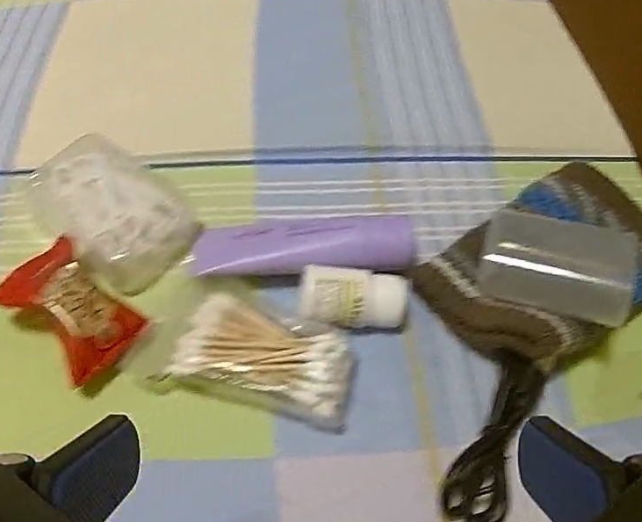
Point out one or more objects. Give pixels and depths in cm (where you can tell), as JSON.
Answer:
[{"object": "grey plastic cup", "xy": [558, 270], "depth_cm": 28.1}, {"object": "knitted hat", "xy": [532, 313], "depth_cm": 28.1}, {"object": "black cord", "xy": [492, 455]}]

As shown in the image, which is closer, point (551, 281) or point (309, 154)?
point (551, 281)

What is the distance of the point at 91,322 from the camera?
11.15 inches

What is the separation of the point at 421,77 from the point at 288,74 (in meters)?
0.088

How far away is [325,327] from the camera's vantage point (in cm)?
29.4

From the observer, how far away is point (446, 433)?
0.943ft

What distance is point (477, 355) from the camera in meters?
0.312

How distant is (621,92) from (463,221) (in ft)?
0.537

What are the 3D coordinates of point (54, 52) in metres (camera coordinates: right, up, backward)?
(-0.185, 0.145, -0.413)

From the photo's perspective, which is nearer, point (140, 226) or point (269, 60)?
point (140, 226)

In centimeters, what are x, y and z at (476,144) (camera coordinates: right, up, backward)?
(9.5, 7.2, -39.2)

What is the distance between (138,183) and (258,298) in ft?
0.293

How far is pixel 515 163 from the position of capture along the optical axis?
1.265 ft

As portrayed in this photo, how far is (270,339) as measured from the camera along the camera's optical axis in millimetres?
289

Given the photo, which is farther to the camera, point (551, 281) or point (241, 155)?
point (241, 155)

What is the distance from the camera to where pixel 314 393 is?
0.901 ft

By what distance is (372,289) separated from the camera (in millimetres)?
300

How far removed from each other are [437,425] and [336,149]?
0.565 feet
